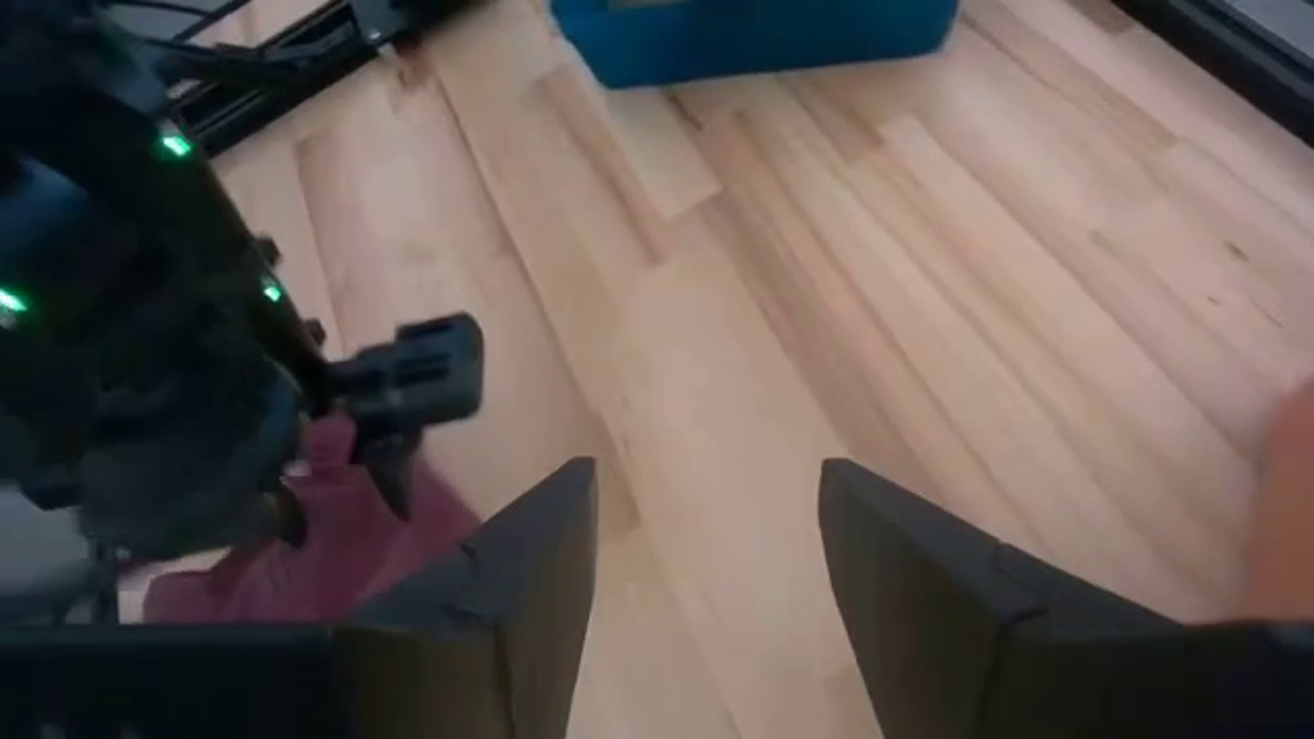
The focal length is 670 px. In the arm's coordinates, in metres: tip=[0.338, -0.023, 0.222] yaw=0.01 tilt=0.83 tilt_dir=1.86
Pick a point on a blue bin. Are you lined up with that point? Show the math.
Blue bin: at (678, 42)
Going straight down, the gripper lands at: (818, 608)
Error right in the picture ≈ -0.051 m
Error up in the picture ≈ 0.343 m
Picture right, in the arm's axes = (cos(yaw), sin(yaw)) = (cos(0.01), sin(0.01)) = (1.000, 0.010)
Picture up, in the arm's axes = (-sin(yaw), cos(yaw)) = (-0.010, 1.000)
Move = error right · picture right + error up · picture up = -0.051 · (1.000, 0.010) + 0.343 · (-0.010, 1.000) = (-0.054, 0.342) m
Goal = tip + move = (0.338, -0.023) + (-0.054, 0.342) = (0.284, 0.319) m
Length of the move = √((-0.054)² + 0.342²) = 0.346 m
Lined up (within 0.02 m)? 0.346 ≥ 0.02, so no
